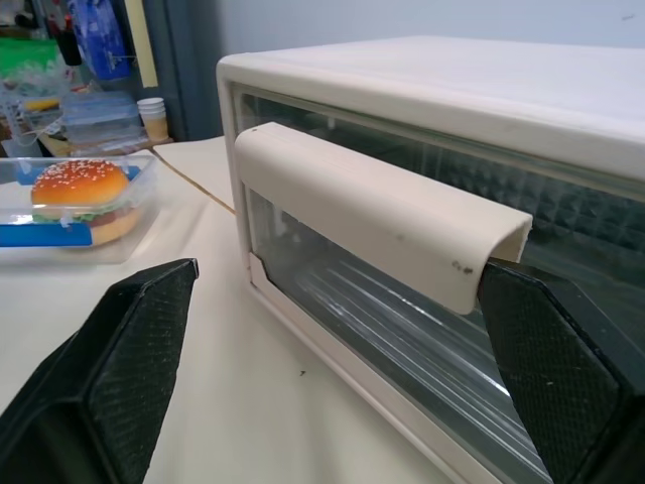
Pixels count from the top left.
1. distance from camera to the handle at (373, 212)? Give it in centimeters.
12.6 centimeters
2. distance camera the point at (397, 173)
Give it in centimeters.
13.6 centimeters
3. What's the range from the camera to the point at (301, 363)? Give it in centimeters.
27.2 centimeters
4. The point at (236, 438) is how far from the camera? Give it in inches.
9.0 inches
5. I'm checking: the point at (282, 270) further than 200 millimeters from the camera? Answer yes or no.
yes
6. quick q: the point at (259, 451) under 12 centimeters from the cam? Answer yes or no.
no
